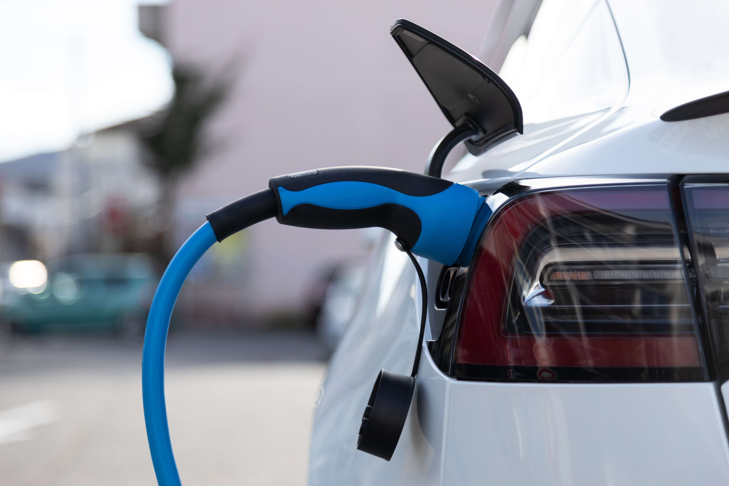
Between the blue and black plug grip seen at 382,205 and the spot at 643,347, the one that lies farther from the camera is the blue and black plug grip seen at 382,205.
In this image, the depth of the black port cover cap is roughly 89.4 cm.
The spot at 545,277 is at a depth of 82.1 cm.
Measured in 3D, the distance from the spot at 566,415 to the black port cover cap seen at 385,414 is 17.8 cm.
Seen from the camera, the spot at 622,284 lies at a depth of 80.7 cm.
